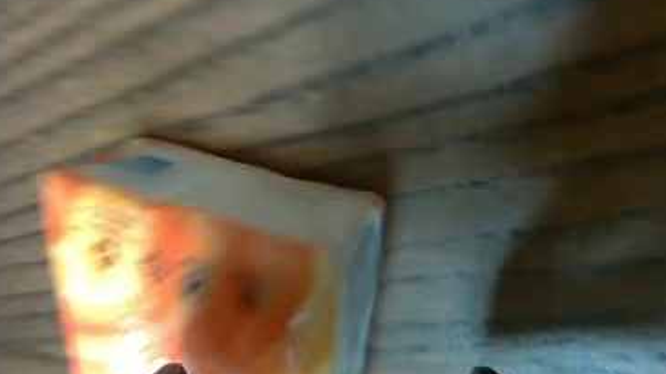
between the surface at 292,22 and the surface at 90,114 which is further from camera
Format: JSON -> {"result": "surface at 90,114"}
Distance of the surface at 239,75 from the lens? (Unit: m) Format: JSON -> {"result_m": 0.105}
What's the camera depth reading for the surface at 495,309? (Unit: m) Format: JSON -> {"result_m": 0.103}
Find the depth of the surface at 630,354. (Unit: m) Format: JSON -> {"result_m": 0.097}
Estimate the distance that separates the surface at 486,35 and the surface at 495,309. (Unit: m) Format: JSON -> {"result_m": 0.047}
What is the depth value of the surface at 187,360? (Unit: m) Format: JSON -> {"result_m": 0.097}
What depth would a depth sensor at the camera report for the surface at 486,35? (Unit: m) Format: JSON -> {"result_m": 0.087}
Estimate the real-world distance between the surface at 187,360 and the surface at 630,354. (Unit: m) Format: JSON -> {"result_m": 0.073}
